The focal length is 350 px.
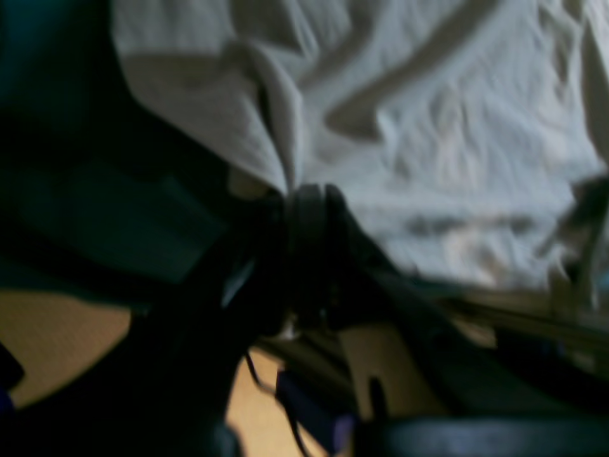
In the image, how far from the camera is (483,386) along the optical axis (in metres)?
0.05

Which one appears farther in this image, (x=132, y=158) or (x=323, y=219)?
(x=132, y=158)

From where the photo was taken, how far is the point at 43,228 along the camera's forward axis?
0.452 ft

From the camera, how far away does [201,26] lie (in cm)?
16.2

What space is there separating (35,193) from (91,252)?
31mm

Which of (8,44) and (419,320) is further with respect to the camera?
(8,44)

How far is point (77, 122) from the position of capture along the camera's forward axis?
143 millimetres

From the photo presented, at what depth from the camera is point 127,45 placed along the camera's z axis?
0.491ft

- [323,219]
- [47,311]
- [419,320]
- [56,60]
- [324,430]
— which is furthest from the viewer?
[47,311]

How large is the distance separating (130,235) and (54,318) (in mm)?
751

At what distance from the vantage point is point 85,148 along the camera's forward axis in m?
0.14

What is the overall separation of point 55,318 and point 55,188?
754 millimetres

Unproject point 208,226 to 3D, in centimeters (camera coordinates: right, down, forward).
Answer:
(-4.8, -0.1, 17.2)

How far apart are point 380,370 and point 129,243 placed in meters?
0.13

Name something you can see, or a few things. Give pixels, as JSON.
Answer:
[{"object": "T-shirt", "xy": [427, 126]}]

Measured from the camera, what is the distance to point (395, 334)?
0.07 m

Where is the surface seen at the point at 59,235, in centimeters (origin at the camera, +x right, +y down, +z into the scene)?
(-10.1, 0.3, 14.1)

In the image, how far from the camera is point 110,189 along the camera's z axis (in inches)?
5.91
